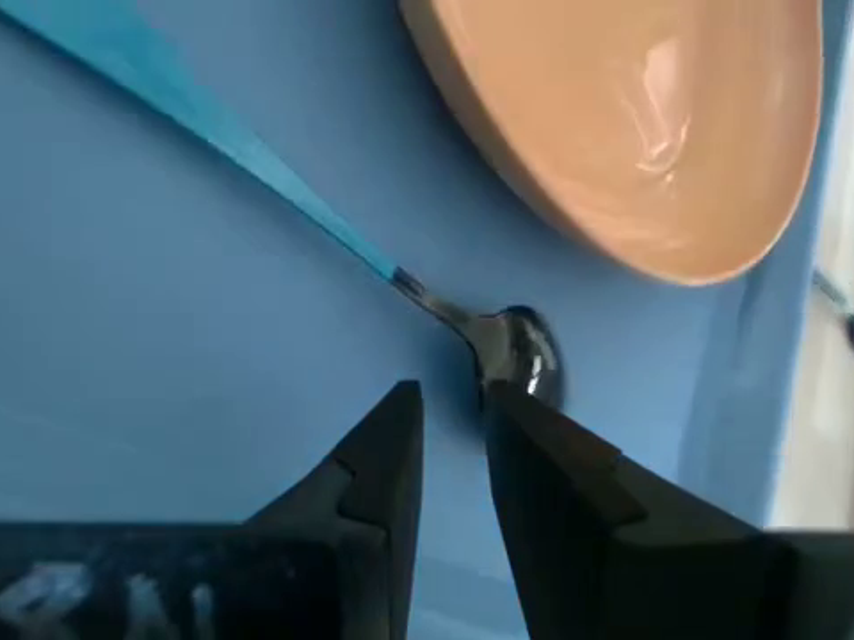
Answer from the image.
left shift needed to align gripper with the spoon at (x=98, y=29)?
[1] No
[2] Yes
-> 2
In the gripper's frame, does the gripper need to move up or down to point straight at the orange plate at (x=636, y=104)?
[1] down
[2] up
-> 2
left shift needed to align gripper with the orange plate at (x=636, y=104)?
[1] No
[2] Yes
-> 1
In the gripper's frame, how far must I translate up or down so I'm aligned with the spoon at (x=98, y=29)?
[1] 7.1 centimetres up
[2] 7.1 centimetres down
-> 1
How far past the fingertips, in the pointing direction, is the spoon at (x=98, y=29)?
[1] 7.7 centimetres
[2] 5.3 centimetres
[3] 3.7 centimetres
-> 3
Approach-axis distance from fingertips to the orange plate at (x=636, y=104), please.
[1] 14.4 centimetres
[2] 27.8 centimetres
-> 1
